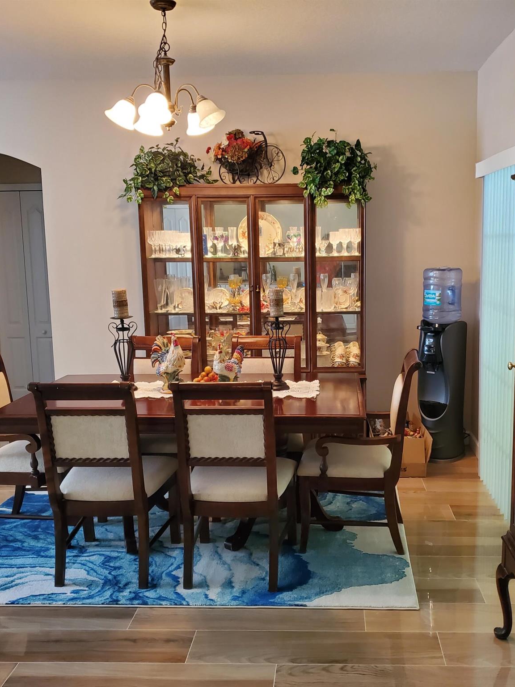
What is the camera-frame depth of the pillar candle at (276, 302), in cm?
371.5
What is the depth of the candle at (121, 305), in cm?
373.9
